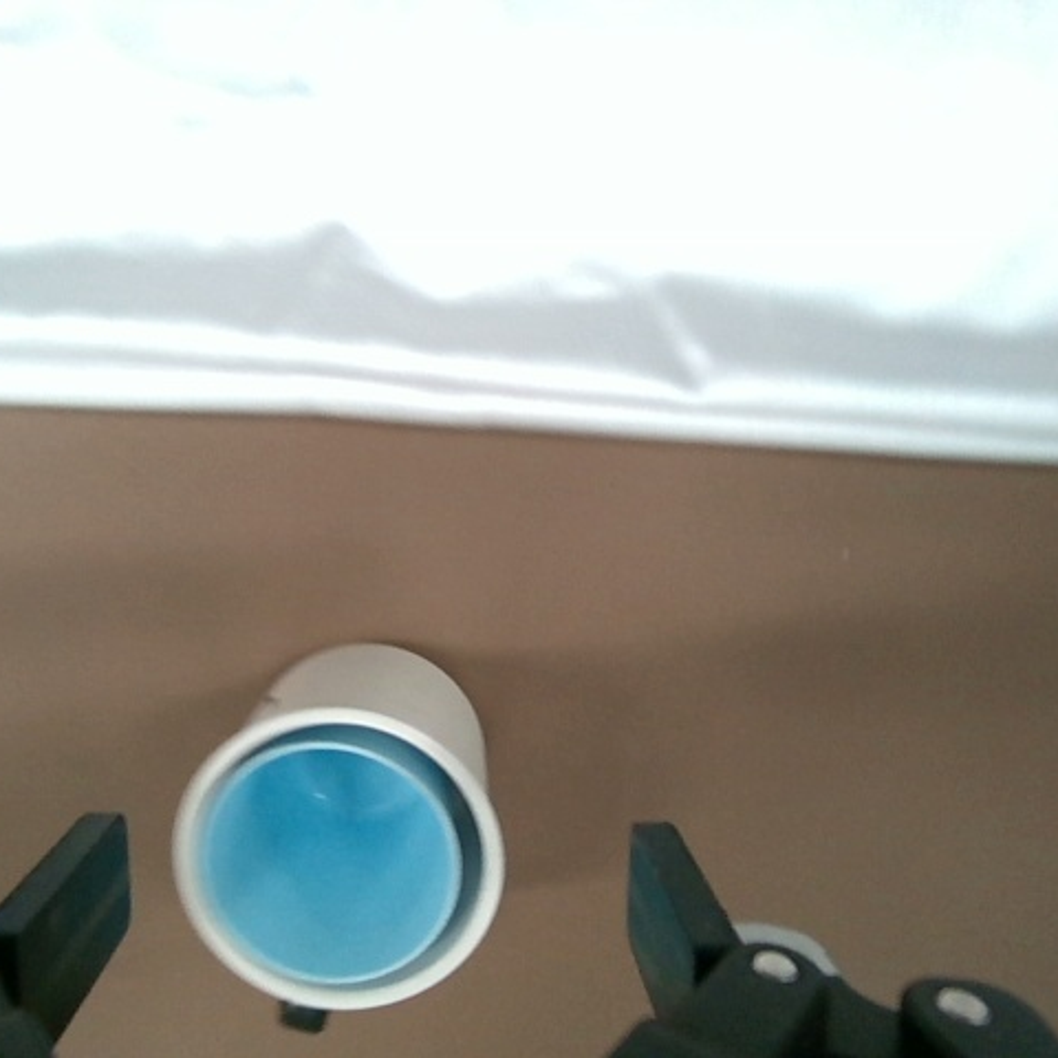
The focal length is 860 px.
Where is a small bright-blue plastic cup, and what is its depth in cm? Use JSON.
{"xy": [331, 847], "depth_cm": 28.7}
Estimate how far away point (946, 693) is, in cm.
31.1
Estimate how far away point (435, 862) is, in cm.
25.4
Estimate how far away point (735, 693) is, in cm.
31.5
